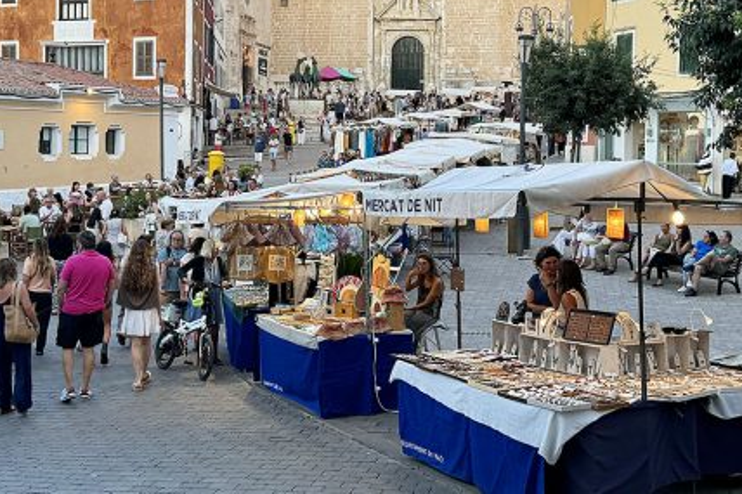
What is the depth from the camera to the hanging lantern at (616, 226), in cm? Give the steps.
Edges: (616, 207), (614, 240)
True span parallel to the image plane ≈ 27.5 cm
Span in pixels = sqrt((616 - 614)^2 + (240 - 207)^2) = 33 px
Focal length ≈ 1080 px
Depth = focal length * true span / span in pixels = 1080 * 27.5 / 33 = 900.0 cm
